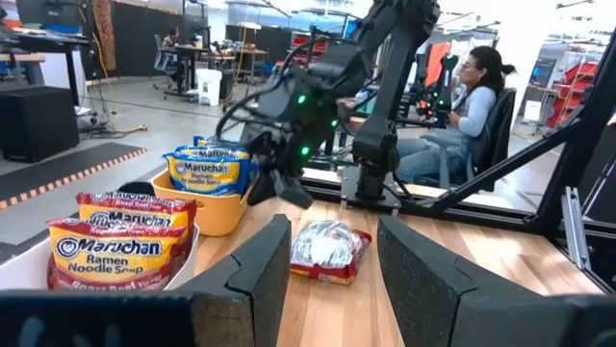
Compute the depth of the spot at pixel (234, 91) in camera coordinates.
From the viewpoint of this photo, the spot at pixel (234, 91) is 5.28m away.
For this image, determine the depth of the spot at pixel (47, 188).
The estimated depth of the spot at pixel (47, 188) from the camera is 2.39m.
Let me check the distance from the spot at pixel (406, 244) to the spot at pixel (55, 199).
The distance from the spot at pixel (406, 244) to the spot at pixel (55, 199) is 2.90m.
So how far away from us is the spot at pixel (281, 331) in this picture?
The spot at pixel (281, 331) sits 0.35m from the camera.
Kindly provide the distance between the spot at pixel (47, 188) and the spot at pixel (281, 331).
Straight-line distance, the spot at pixel (47, 188) to the spot at pixel (281, 331): 2.86m.
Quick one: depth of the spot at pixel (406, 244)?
The camera is separated from the spot at pixel (406, 244) by 0.08m.
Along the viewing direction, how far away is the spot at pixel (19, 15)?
The distance from the camera to the spot at pixel (19, 15) is 3.36m.
